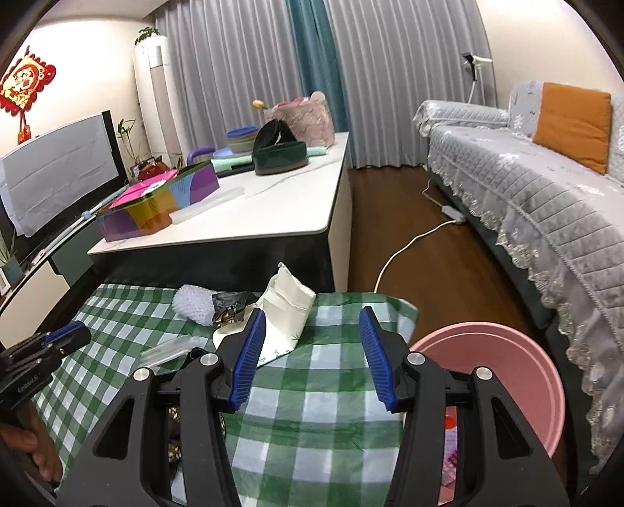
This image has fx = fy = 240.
I'm trying to tell which is farther from the camera, pixel (435, 293) or pixel (204, 172). pixel (435, 293)
camera distance: pixel (325, 309) less than pixel (133, 108)? Answer yes or no. yes
So how much further back is pixel (376, 150) than pixel (445, 348), then in mm? 1628 mm
What is the distance between the camera and pixel (202, 165) in mm? 477 mm
What is the true 3D distance from pixel (133, 108) to pixel (204, 172) in mm? 1935 mm
Measure how far pixel (376, 150) and pixel (325, 309) are from each other. (in mm) 1966 mm
Pixel (202, 165) to pixel (445, 348), how far in mm? 583 mm
